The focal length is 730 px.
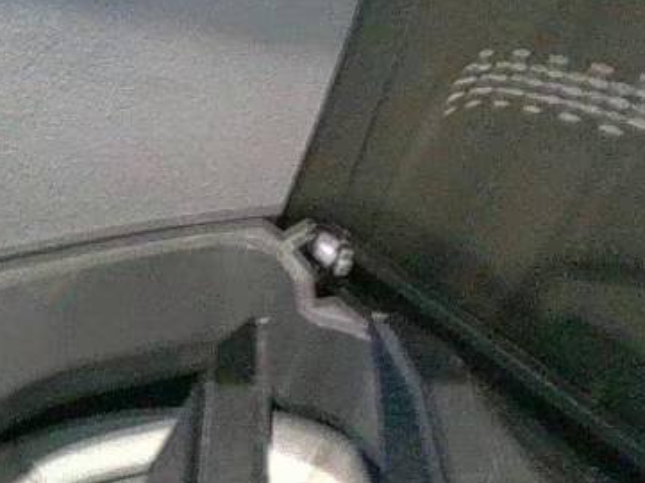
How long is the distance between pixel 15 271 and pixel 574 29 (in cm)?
31.0

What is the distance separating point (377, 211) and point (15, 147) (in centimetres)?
33.1

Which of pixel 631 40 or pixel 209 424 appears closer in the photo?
pixel 209 424

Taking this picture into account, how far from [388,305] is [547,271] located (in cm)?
8.6

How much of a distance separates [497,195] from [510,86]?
2.35 inches

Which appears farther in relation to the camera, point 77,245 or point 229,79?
point 229,79

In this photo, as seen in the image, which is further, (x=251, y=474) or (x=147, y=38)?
(x=147, y=38)

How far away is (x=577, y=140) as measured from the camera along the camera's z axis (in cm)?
38.2

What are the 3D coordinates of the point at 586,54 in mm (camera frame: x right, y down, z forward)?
(132, -94, 381)

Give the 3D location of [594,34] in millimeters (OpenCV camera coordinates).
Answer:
(135, -104, 379)

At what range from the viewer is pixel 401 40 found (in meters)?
0.453

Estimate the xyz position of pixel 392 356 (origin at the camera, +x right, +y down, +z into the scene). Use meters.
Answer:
(0.009, 0.015, 0.093)

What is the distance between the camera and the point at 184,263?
402 millimetres

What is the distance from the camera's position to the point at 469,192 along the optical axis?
0.423 m

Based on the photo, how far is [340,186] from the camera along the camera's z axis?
0.478 meters

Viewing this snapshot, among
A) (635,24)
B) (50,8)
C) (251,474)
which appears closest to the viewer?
(251,474)

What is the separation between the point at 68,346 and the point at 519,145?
0.267 metres

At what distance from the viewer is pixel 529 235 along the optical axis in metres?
0.398

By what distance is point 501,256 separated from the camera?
40.8 centimetres

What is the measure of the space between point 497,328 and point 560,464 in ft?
0.249

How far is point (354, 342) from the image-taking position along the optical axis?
393mm

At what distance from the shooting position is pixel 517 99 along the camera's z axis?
0.405 meters

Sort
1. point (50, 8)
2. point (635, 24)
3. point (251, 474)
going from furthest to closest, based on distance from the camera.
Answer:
point (50, 8) > point (635, 24) > point (251, 474)
